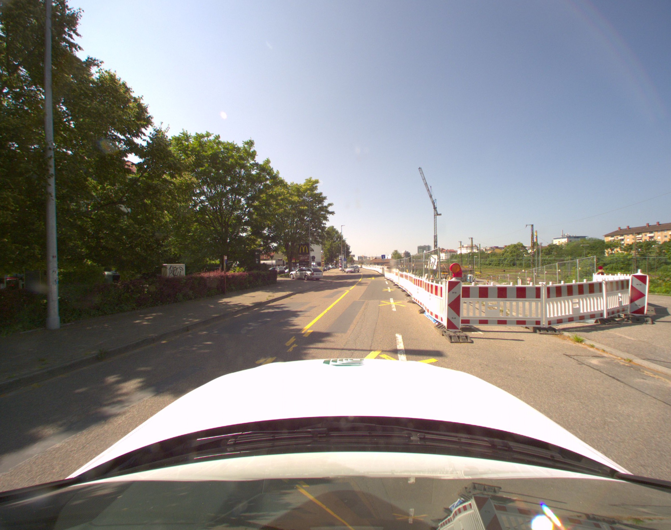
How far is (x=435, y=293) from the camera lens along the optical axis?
6404 mm

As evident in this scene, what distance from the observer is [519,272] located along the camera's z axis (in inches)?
1222

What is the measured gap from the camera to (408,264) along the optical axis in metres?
15.3

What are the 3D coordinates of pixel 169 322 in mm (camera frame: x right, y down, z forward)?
(-4777, 1639, 7038)

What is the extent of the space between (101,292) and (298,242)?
25976mm

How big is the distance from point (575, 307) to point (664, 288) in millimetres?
12962

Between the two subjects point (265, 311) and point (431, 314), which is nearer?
point (431, 314)

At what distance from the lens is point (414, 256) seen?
13.2m

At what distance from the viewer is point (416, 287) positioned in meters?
9.44

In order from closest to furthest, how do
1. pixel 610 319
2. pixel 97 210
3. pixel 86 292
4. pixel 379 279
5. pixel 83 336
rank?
1. pixel 83 336
2. pixel 610 319
3. pixel 86 292
4. pixel 97 210
5. pixel 379 279

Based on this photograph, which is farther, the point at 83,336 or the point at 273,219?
the point at 273,219

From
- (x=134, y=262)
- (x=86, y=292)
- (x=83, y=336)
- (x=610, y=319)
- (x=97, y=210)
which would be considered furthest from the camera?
(x=134, y=262)

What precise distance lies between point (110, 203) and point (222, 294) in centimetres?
593

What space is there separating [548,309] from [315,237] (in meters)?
30.9

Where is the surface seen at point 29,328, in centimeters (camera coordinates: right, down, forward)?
(-714, 146, 576)

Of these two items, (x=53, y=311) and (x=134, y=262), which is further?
(x=134, y=262)

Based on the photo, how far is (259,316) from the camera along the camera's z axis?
8039 millimetres

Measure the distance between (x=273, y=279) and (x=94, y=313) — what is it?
42.6 feet

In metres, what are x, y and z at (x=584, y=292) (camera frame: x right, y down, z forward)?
(5.92, 0.69, 6.08)

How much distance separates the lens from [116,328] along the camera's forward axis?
6331mm

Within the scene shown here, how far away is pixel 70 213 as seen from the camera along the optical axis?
707cm

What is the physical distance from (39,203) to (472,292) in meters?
10.8

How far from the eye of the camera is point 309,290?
17.4 meters
